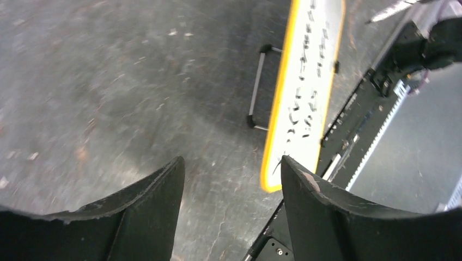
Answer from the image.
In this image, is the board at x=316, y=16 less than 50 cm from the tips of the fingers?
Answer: yes
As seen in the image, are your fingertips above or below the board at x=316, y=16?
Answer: below
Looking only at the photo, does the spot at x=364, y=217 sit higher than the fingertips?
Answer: no
